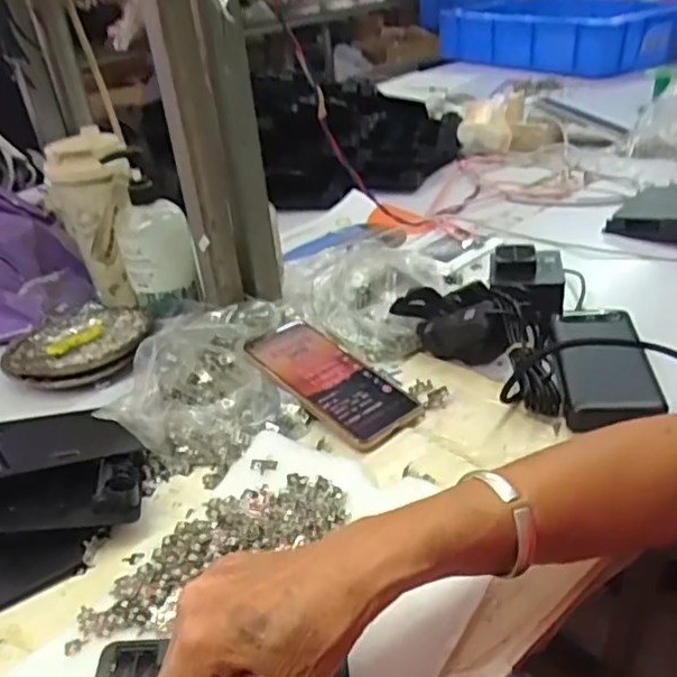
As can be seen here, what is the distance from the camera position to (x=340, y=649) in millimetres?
275

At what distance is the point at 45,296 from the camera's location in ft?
2.29

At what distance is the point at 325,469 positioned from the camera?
471mm

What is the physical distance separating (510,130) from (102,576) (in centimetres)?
93.9

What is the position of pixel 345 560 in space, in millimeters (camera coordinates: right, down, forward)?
(3, 101, 287)

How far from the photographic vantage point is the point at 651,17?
61.44 inches

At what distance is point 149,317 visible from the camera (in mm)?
677

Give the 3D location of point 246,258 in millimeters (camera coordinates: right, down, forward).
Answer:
(-92, -79, 646)

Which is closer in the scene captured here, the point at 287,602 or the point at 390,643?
the point at 287,602

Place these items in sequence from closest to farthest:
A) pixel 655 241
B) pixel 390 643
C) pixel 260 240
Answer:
pixel 390 643, pixel 260 240, pixel 655 241

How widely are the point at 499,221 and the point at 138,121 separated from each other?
588 millimetres

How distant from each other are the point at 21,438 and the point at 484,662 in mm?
376

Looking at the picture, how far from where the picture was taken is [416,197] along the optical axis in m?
0.98

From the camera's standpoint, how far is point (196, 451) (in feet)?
1.66

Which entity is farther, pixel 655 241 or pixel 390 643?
pixel 655 241

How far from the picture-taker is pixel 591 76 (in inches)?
58.52

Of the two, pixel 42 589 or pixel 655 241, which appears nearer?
pixel 42 589

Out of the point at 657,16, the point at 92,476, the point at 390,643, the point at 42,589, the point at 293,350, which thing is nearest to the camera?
the point at 390,643

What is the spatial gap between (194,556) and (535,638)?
0.21 metres

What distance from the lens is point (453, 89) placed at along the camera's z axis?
5.391ft

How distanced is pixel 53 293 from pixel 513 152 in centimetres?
76.5

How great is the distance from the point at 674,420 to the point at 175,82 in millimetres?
448

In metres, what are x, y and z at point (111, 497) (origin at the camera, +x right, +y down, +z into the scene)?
(-0.155, 0.108, 0.433)
